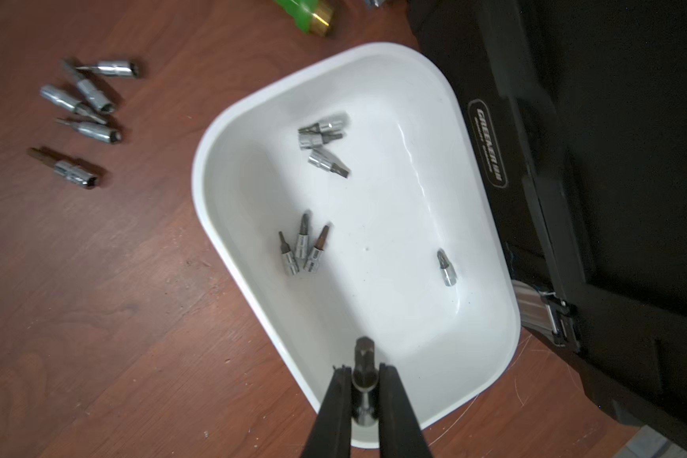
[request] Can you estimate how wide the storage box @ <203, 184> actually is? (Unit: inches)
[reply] 6.6
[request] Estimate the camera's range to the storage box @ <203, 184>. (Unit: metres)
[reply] 0.144
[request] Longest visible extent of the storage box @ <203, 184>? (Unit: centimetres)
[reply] 25.1
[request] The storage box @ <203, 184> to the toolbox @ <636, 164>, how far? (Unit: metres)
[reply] 0.203
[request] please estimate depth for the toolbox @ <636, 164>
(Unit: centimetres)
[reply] 11.0
